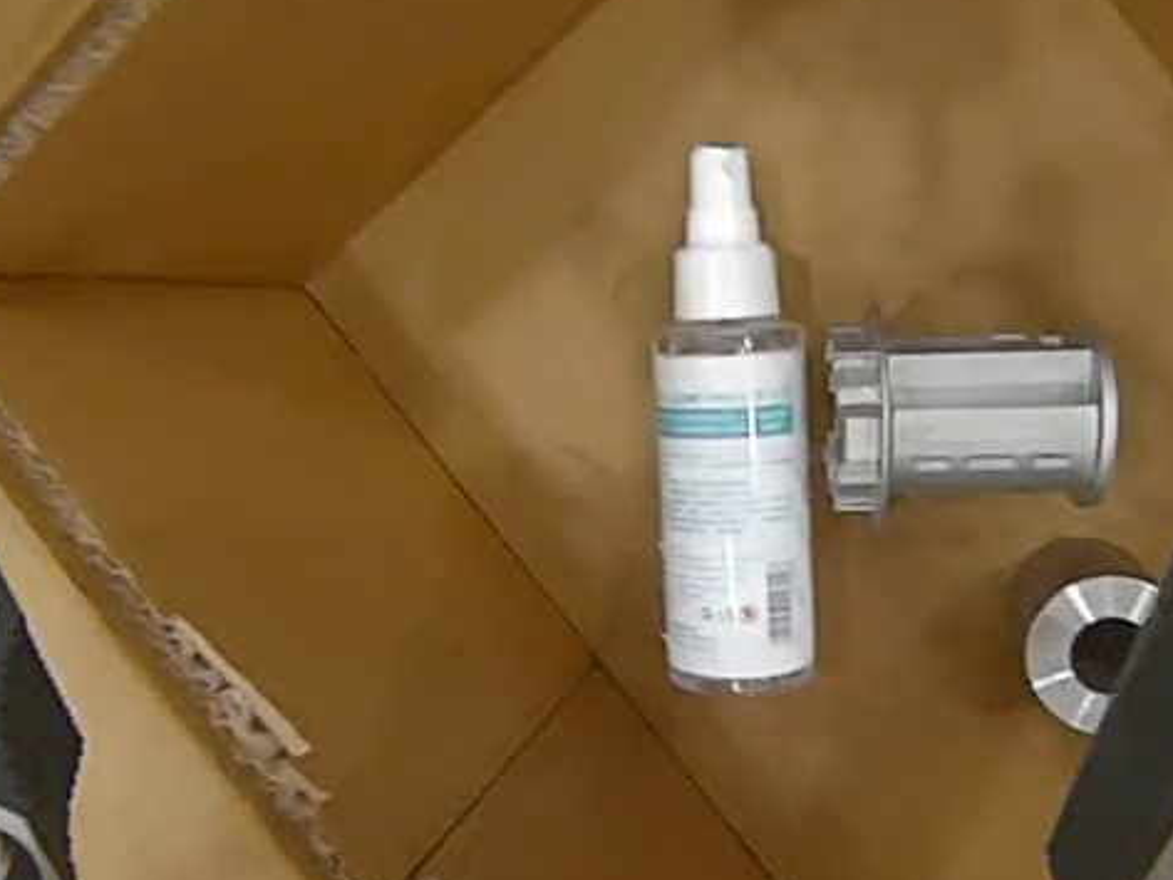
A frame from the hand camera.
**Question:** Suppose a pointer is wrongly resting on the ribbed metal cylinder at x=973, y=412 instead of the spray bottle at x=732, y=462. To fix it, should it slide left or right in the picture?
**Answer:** left

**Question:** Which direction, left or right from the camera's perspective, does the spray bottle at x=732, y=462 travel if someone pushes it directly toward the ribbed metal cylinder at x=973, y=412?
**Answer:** right

